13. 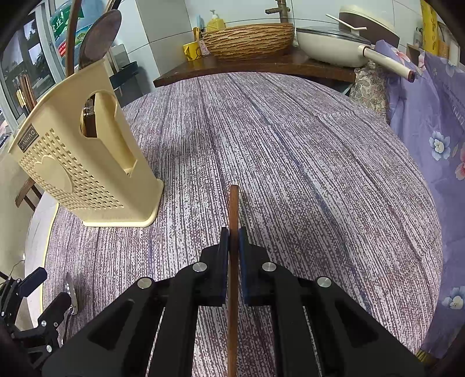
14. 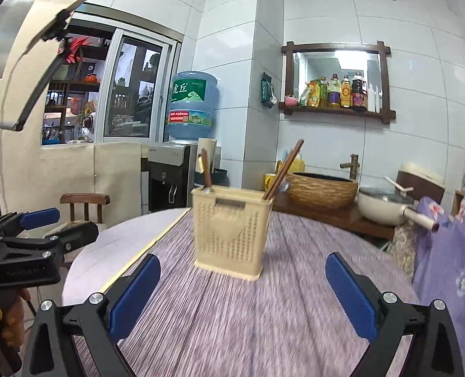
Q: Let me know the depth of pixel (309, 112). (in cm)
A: About 123.8cm.
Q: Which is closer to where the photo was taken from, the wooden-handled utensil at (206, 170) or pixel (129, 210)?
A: The wooden-handled utensil at (206, 170).
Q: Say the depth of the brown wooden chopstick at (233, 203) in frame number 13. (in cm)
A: About 14.5cm.
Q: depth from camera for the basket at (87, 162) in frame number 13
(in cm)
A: About 9.4cm.
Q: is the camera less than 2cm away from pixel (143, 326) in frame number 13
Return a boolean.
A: False
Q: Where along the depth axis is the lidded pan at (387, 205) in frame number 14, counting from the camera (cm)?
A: About 63.9cm.
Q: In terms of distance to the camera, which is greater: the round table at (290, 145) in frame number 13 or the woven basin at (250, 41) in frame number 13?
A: The woven basin.
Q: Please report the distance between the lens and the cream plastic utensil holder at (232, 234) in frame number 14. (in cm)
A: About 35.4cm.
